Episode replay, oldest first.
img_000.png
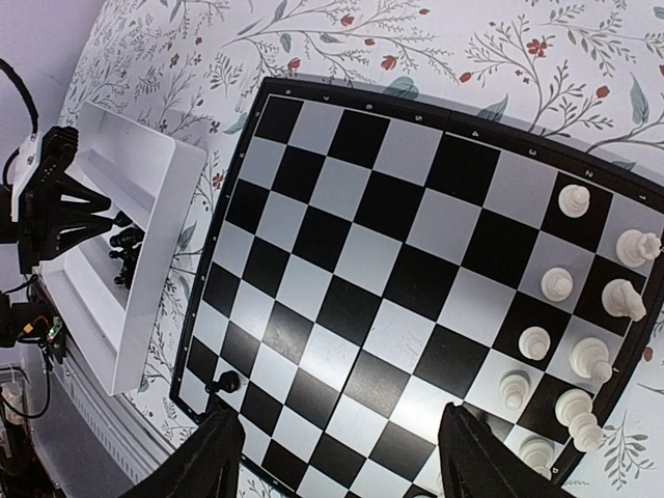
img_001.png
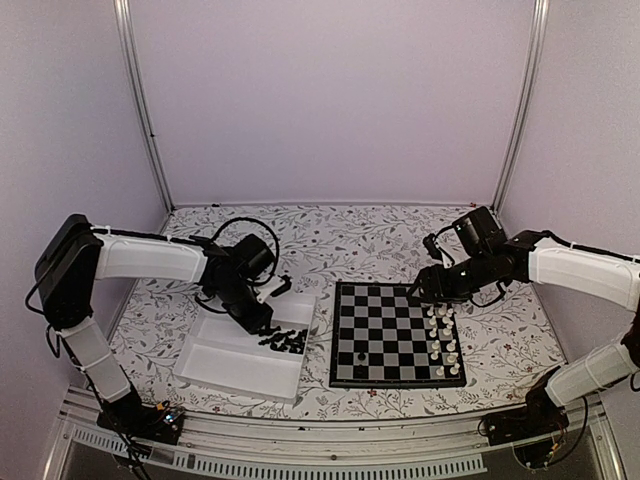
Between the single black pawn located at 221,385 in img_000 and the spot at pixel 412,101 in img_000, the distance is 8.7 inches.
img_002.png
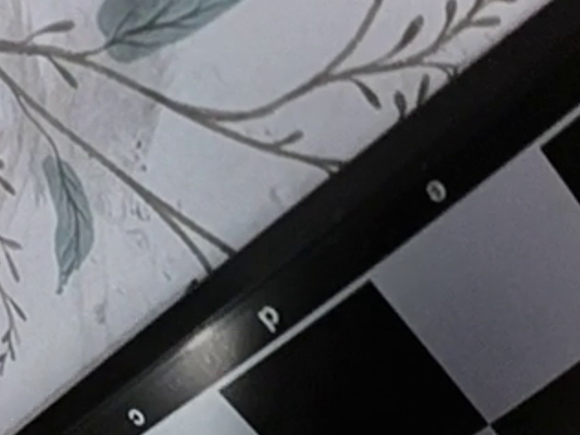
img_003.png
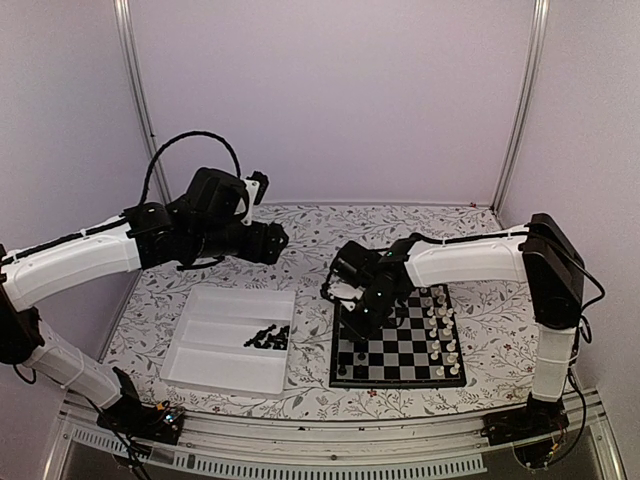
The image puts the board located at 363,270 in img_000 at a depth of 7.6 inches.
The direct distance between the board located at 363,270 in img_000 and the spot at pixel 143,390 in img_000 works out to 11.3 inches.
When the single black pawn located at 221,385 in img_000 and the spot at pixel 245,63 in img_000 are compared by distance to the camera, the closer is the single black pawn located at 221,385 in img_000.
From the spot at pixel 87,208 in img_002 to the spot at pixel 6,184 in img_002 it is 0.8 inches.
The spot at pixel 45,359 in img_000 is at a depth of 19.1 inches.
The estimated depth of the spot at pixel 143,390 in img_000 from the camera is 12.5 inches.
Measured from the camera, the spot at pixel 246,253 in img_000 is 9.2 inches away.
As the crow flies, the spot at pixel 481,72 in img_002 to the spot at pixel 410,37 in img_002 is 0.8 inches.
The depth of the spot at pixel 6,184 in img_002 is 4.6 inches.
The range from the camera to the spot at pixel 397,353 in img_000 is 7.2 inches.
